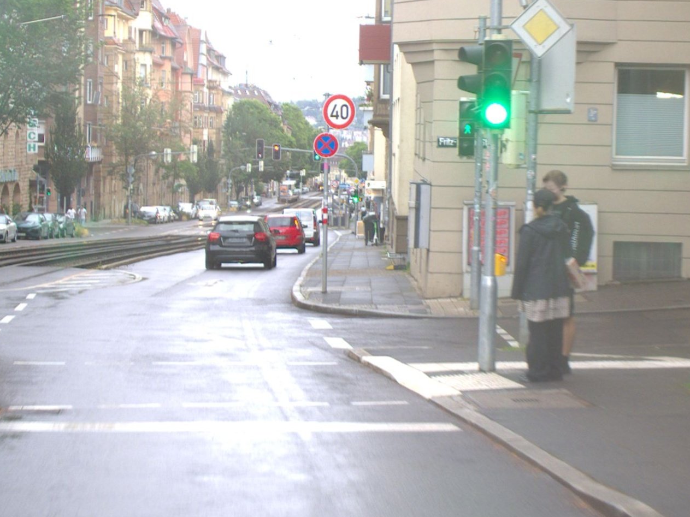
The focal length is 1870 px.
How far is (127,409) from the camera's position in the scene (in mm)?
14395

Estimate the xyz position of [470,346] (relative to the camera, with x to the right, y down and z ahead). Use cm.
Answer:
(138, 97, 2066)

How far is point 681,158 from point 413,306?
5.16 meters

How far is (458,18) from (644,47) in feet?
9.54

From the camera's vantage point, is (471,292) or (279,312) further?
(471,292)

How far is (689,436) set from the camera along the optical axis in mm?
12390

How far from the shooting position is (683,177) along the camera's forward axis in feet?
95.5

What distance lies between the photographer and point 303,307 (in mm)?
28270

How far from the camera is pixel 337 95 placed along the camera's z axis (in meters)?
30.7

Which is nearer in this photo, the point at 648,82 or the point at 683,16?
the point at 683,16

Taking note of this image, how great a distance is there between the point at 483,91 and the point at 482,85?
0.31ft

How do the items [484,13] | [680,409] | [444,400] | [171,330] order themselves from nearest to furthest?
[680,409], [444,400], [171,330], [484,13]

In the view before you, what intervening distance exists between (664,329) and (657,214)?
5.49 metres

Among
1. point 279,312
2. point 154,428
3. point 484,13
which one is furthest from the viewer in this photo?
point 484,13

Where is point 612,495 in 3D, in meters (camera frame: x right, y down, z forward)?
(1.39, 1.22, 9.75)

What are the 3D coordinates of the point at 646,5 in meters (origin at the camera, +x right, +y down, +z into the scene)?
(4.63, -3.87, 28.88)

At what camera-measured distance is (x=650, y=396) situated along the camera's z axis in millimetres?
14996

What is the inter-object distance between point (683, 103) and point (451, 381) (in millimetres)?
13899

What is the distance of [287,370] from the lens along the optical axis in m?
18.1

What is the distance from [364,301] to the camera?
2815 cm

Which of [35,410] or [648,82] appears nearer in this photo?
[35,410]

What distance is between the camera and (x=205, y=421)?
44.8 ft

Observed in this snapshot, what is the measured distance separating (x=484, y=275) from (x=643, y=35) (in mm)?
4411
